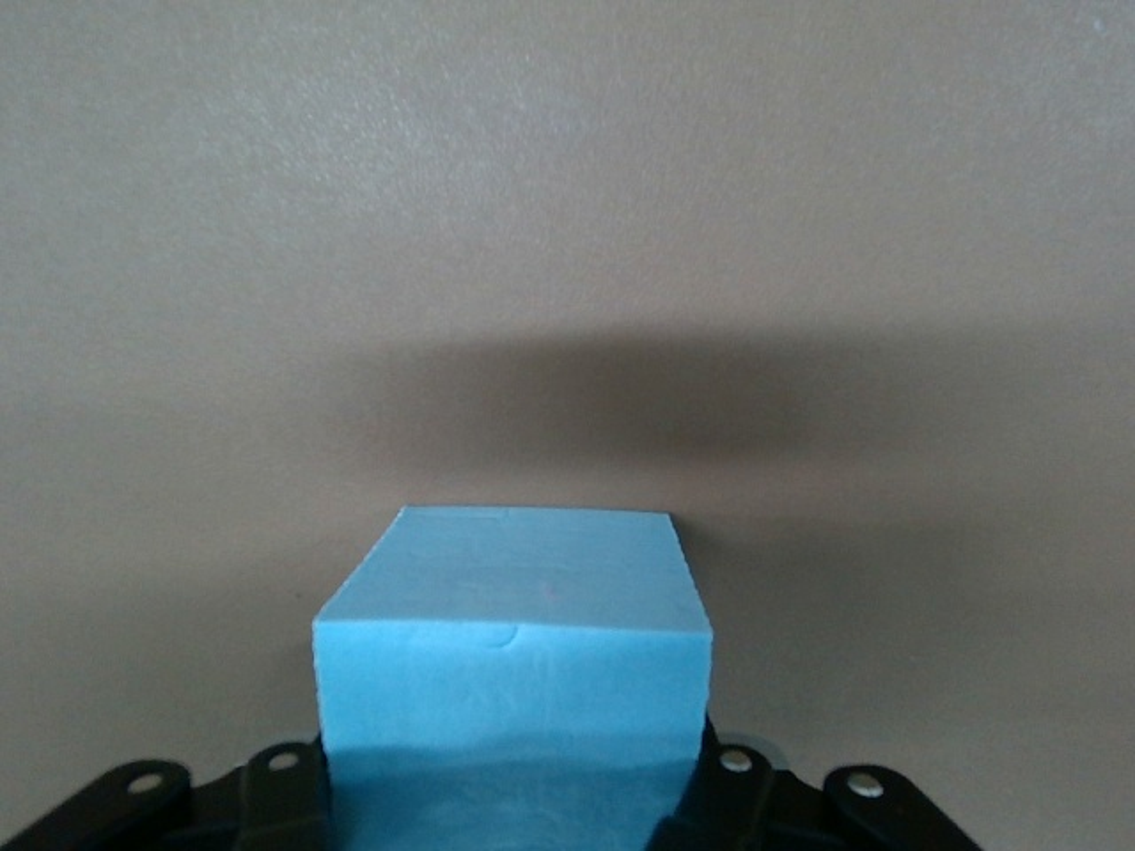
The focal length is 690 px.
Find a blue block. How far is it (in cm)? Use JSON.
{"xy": [515, 655], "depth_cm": 10.4}
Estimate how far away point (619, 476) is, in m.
0.158
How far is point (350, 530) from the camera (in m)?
0.159
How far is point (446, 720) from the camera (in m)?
0.107
